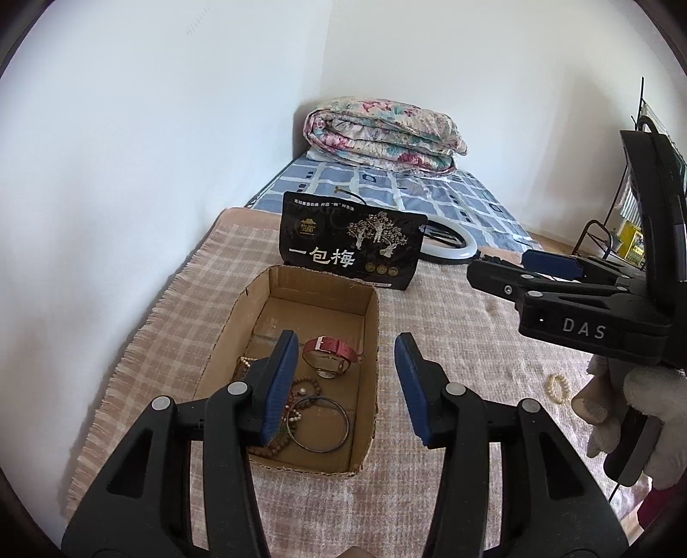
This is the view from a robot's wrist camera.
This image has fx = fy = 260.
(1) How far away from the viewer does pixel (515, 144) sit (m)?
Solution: 1.359 m
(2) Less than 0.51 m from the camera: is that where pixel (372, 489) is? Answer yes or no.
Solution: Yes
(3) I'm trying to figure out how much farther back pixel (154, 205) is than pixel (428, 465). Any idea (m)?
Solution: 0.105 m
